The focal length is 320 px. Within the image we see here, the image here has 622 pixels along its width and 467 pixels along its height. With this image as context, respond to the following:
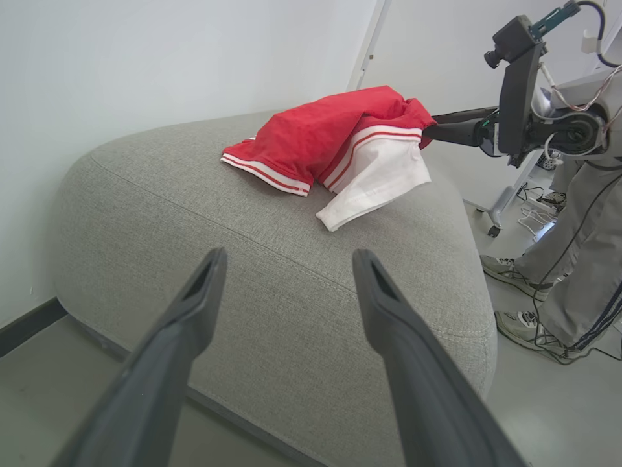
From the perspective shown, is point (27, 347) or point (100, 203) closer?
point (100, 203)

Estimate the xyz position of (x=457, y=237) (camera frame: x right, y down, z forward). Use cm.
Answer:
(21.2, 0.5, 45.6)

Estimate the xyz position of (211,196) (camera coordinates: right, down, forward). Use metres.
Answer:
(-0.110, -0.041, 0.343)

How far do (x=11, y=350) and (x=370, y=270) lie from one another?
1.993ft

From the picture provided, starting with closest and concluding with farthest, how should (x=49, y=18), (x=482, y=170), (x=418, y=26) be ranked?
(x=49, y=18) → (x=418, y=26) → (x=482, y=170)

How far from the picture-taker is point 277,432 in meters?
0.364

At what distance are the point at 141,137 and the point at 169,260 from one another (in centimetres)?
20.0

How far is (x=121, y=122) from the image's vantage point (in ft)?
1.504

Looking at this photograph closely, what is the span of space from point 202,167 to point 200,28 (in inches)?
12.26

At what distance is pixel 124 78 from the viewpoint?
431 mm

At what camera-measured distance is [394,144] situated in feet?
1.049

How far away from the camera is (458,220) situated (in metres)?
0.519

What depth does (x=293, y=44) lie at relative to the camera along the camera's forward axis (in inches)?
33.54

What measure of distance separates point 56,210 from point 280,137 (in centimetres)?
29.6

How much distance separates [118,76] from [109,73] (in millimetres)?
16

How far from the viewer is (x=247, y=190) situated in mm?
363

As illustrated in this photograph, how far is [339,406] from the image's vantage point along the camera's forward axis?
321mm

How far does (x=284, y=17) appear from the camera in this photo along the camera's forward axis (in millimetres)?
747

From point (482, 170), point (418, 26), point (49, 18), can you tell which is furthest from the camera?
point (482, 170)

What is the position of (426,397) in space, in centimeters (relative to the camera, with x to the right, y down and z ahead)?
(2.6, 3.6, 6.8)

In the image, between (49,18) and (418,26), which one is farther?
(418,26)

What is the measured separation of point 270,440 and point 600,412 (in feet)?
3.029
